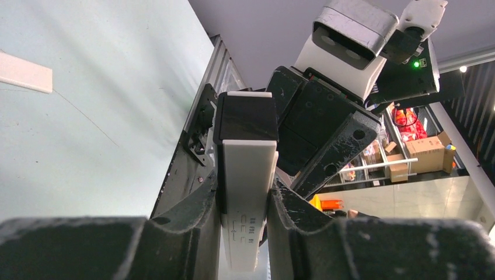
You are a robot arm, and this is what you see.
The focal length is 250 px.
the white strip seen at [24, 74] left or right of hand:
left
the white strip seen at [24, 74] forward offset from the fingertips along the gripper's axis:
5.0 in
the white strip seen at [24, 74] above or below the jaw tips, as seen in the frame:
above
